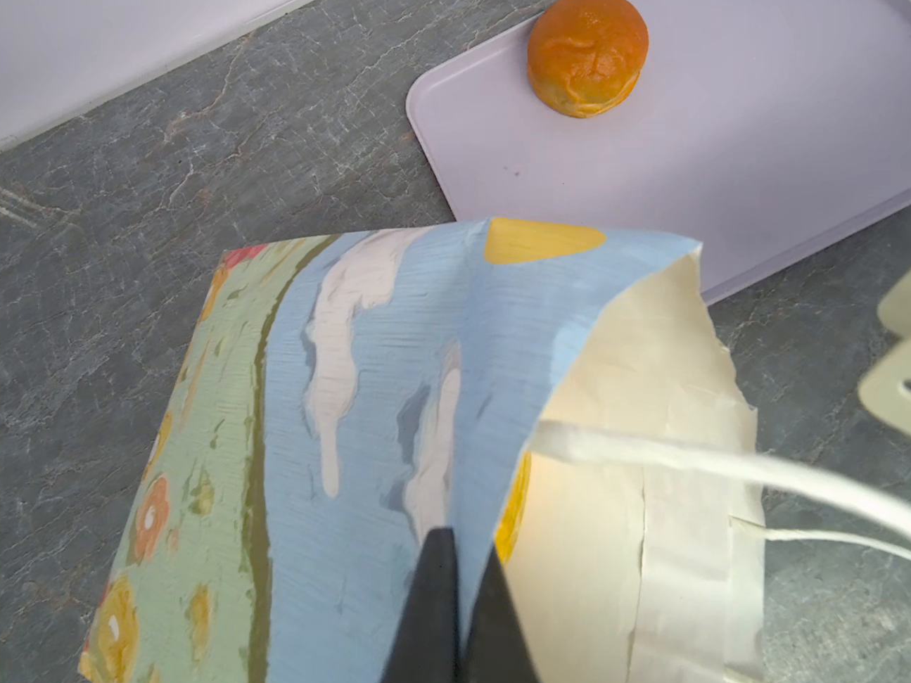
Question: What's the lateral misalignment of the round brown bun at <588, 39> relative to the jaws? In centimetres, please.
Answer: 10.8 centimetres to the right to line up with the round brown bun at <588, 39>.

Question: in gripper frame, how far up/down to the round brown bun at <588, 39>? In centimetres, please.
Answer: The TCP, moving up or down in the gripper's frame to center on the round brown bun at <588, 39>, needs to go 8.4 centimetres up.

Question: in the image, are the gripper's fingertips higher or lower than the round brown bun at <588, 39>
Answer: In the image, the gripper's fingertips appear lower than the round brown bun at <588, 39>.

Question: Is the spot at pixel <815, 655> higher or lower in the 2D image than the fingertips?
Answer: The spot at pixel <815, 655> is lower in the 2D image.

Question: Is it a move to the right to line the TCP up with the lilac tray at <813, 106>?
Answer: yes

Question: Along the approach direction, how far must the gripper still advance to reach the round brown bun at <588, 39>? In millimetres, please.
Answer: Close to 330 millimetres.

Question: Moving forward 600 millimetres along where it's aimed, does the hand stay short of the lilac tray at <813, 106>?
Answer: no

